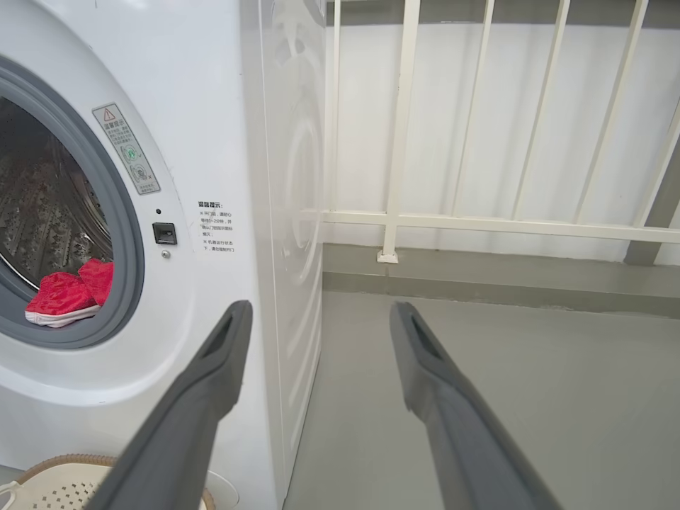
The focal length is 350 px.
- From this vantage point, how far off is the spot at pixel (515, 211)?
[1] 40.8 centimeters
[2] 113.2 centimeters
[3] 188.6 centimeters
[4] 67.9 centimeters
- 2
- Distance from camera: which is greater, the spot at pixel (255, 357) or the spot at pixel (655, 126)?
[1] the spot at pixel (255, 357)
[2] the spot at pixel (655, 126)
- 2
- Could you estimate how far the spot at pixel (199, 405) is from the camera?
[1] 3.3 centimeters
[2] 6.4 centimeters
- 2
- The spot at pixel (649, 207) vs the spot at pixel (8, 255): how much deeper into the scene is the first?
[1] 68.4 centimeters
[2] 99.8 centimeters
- 1
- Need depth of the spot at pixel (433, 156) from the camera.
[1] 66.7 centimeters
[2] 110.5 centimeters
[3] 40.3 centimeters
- 2
